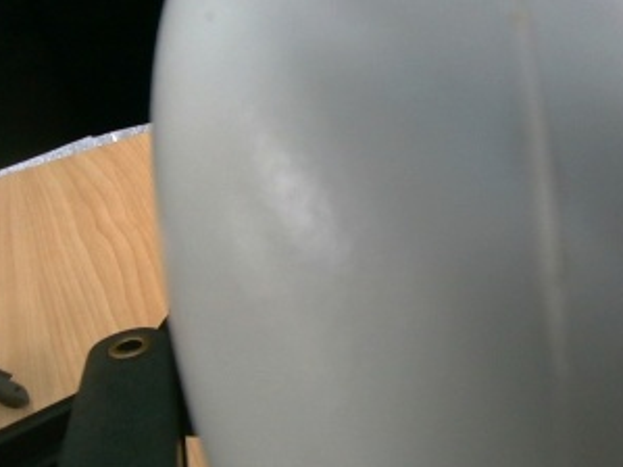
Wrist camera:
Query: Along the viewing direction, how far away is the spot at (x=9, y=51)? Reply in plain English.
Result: About 40.2 inches.
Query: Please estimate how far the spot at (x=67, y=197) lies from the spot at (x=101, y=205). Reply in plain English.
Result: Close to 1.5 inches.
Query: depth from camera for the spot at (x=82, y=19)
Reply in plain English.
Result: About 41.2 inches from the camera.
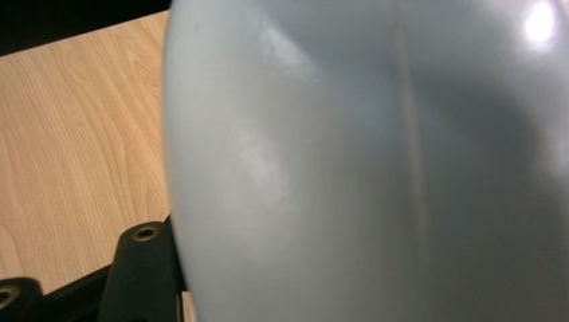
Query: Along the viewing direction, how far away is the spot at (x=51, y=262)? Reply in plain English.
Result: About 8.8 inches.
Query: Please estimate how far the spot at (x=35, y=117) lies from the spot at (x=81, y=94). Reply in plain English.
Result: Close to 2.0 inches.
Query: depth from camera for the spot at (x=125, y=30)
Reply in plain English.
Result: About 16.6 inches from the camera.
